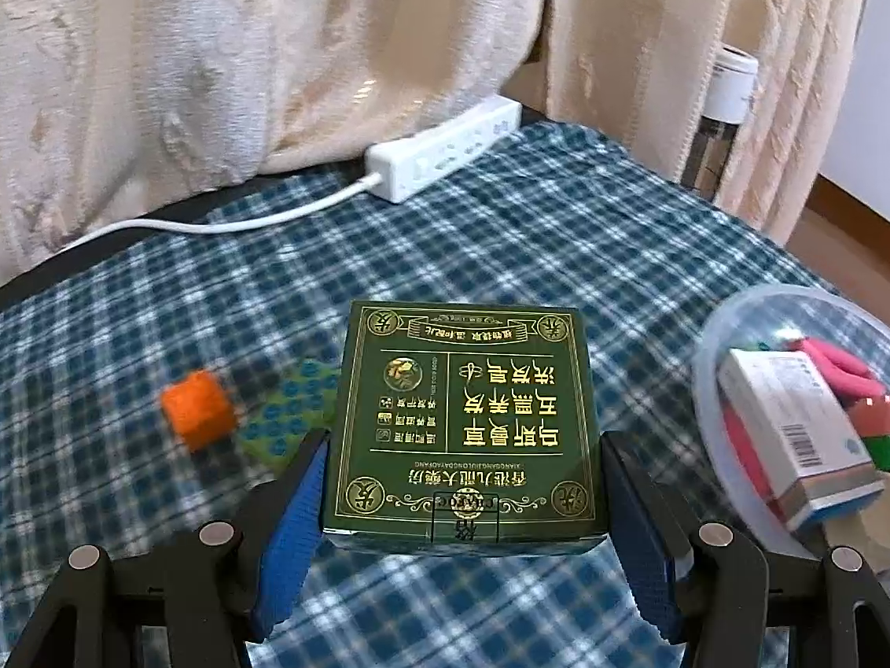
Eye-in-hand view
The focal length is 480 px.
depth of the orange block
Report lengths in cm. Number only.

21.6

Which lies at the greater depth: the green box near [464, 442] or the power strip near [407, 165]?

power strip

the green box near [464, 442] how wide
Report lengths in cm. Number only.

6.4

Measure the orange block near [197, 407] to the power strip near [407, 165], straight line. Report lengths in cm. Number only.

24.6

